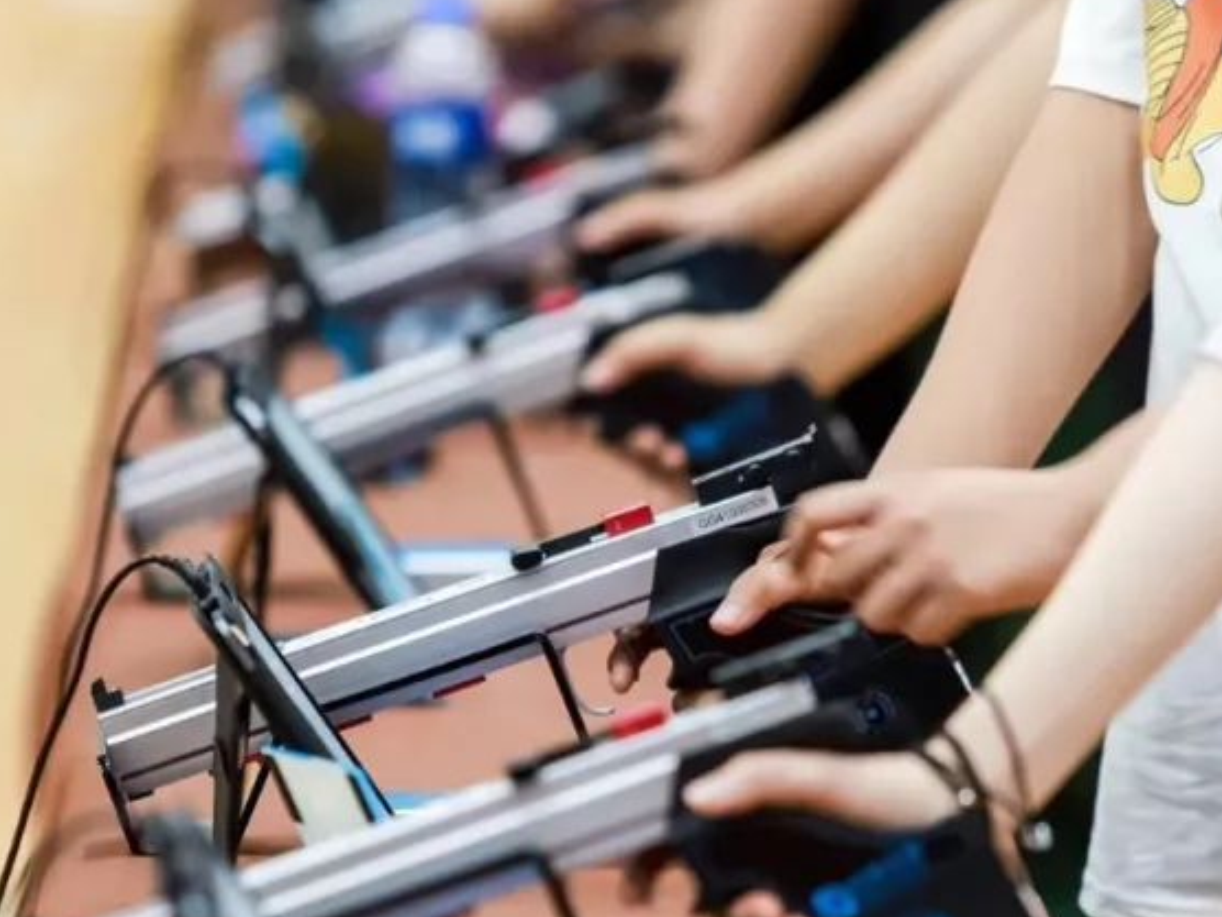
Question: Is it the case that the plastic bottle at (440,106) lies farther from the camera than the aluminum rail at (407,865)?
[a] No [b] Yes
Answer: b

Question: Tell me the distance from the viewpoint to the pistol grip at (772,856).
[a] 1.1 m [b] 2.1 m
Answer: b

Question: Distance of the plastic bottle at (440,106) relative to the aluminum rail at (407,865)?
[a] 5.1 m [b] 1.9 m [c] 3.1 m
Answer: b

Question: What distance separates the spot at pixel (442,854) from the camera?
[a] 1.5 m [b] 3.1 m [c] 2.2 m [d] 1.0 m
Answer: c

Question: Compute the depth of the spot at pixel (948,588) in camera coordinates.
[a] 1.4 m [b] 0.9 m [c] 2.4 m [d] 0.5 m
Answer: c

